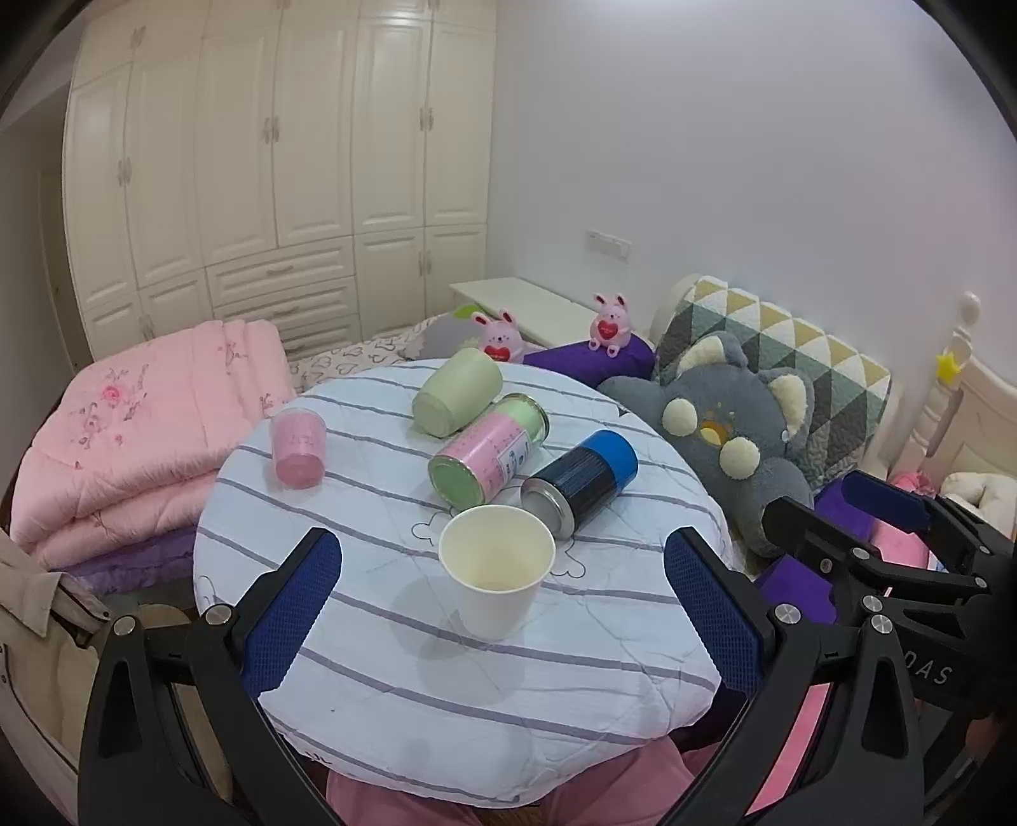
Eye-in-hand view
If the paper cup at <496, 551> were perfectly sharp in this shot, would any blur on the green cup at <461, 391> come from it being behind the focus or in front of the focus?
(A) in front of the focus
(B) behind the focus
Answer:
B
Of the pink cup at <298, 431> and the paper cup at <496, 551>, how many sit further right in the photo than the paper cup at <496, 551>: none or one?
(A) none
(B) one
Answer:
A
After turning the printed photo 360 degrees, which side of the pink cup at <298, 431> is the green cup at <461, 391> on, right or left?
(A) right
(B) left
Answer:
A
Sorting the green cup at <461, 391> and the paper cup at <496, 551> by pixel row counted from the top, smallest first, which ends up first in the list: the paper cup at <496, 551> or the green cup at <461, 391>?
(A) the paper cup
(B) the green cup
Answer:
B
